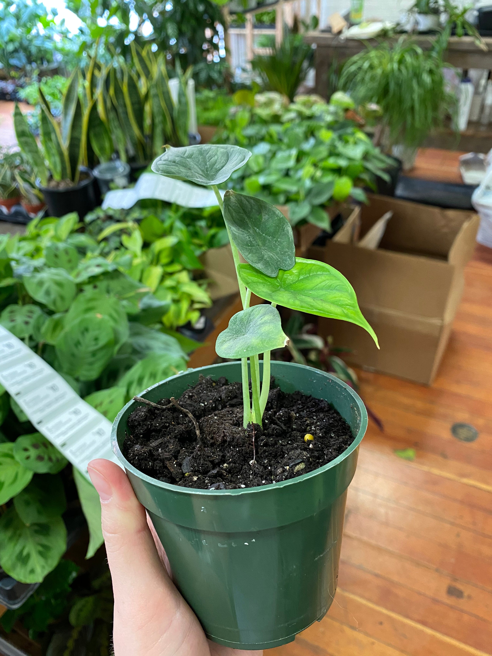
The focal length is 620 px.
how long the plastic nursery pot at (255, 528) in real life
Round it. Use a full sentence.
The real-world length of the plastic nursery pot at (255, 528) comes to approximately 14 cm.
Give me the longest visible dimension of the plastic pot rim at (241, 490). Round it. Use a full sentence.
Physically, the plastic pot rim at (241, 490) is about 12 cm in length.
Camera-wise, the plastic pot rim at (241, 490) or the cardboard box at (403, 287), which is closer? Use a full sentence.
The plastic pot rim at (241, 490) and the cardboard box at (403, 287) differ in depth, and the closer of them is the plastic pot rim.
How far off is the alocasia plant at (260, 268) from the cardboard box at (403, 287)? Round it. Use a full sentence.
The direct distance between the cardboard box at (403, 287) and the alocasia plant at (260, 268) works out to 68 cm.
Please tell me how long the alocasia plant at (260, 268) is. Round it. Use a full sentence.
Along its longest axis, the alocasia plant at (260, 268) measures 13 cm.
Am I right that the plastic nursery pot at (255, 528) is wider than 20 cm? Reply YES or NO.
NO
